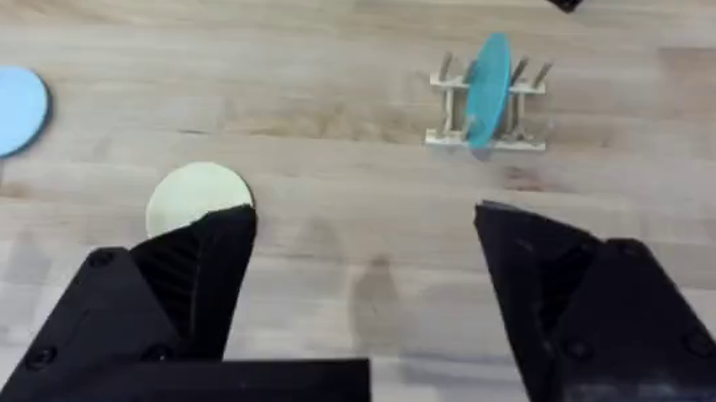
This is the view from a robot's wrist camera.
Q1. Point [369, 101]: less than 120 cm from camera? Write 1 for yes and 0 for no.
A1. 1

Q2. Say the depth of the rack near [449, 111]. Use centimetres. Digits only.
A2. 52.7

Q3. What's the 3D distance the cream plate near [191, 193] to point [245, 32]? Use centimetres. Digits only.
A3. 20.4

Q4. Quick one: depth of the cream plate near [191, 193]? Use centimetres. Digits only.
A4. 53.2

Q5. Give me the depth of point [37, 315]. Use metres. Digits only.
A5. 0.513

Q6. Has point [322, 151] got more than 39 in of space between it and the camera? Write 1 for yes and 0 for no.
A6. 0

